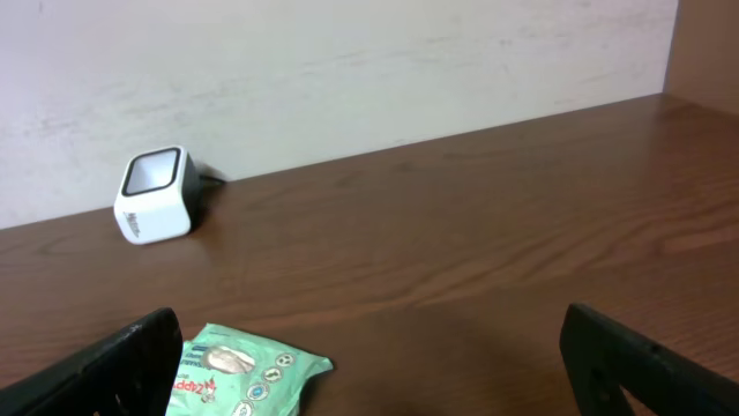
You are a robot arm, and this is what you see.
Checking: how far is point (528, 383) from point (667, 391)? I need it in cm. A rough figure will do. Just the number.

21

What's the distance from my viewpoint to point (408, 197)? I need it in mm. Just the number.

466

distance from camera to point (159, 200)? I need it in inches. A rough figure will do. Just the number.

18

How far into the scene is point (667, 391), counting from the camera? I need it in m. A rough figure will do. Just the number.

0.06

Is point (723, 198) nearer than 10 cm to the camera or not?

no

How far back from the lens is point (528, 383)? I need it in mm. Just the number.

243

